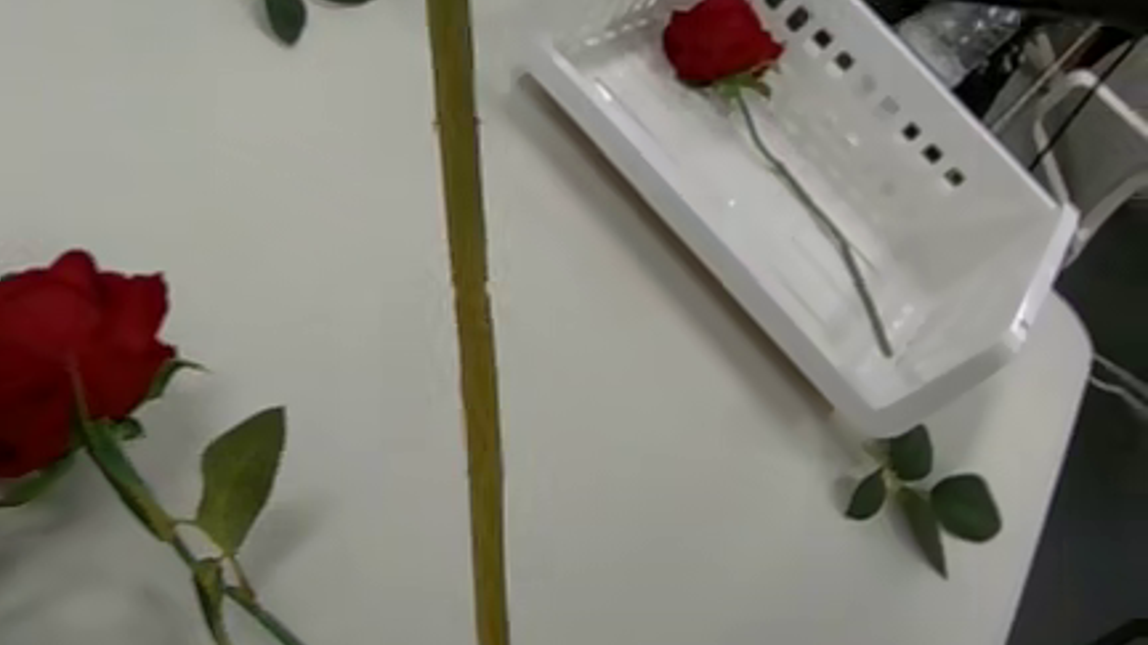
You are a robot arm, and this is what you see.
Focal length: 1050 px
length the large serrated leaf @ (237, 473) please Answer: Best guess, 48 mm.
